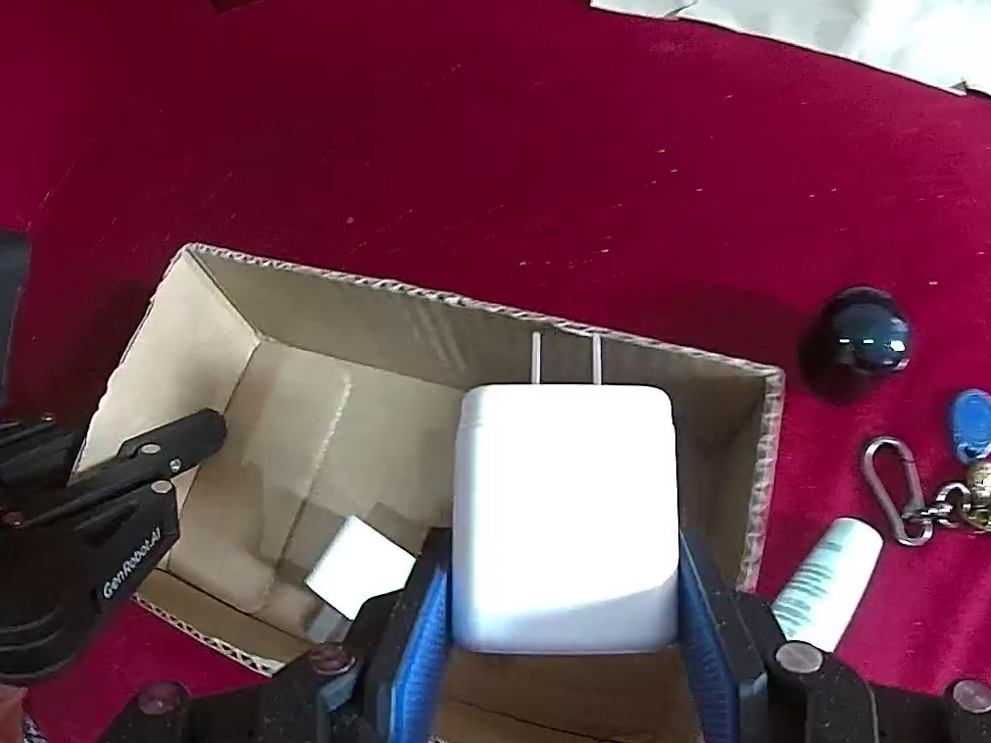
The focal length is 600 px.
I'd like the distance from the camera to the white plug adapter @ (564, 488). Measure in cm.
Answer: Looking through the camera, the white plug adapter @ (564, 488) is about 10.4 cm away.
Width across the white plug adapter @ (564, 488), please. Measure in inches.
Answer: A gripper closing on the white plug adapter @ (564, 488) needs an opening of about 1.5 in.
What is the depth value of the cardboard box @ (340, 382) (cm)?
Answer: The camera is separated from the cardboard box @ (340, 382) by 22.8 cm.
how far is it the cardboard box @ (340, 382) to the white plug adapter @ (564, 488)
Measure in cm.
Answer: A string stretched from the cardboard box @ (340, 382) to the white plug adapter @ (564, 488) would measure 15.4 cm.
